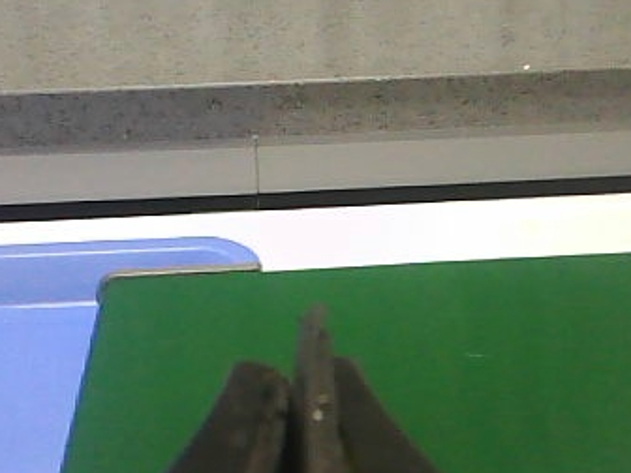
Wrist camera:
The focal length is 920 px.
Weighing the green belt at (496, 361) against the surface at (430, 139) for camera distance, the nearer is the green belt at (496, 361).
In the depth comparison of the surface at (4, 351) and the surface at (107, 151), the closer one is the surface at (4, 351).
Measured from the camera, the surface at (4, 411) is 46.3 cm away.
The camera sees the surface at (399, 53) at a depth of 61.6 cm.
